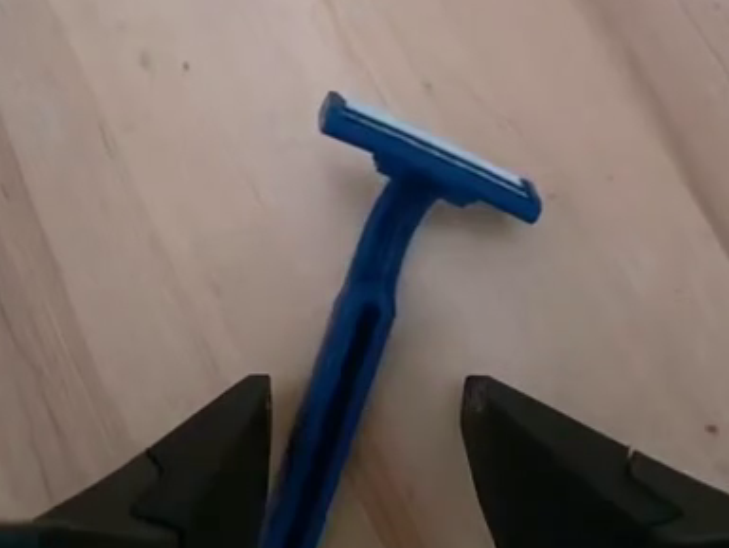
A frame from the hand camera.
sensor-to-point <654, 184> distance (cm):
11.5
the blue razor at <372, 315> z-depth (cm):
10.7
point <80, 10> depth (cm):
12.1
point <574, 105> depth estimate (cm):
11.7
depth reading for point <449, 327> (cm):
11.1
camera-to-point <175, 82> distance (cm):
11.9
